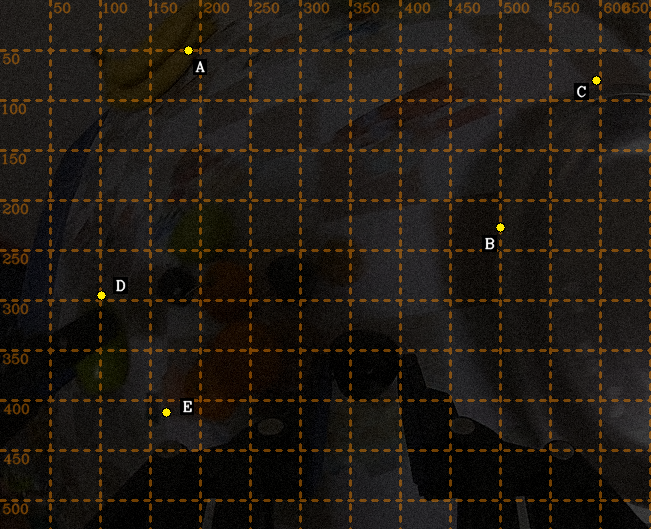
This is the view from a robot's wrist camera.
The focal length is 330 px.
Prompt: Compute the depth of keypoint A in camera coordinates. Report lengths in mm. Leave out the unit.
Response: 346

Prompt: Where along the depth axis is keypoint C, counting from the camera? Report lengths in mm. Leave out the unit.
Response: 146

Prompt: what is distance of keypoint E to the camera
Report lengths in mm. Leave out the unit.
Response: 208

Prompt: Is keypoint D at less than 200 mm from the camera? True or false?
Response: False

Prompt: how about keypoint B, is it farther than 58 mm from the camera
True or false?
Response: True

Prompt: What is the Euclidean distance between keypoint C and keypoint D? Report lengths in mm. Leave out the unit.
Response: 473

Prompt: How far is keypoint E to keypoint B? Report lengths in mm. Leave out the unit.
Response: 243

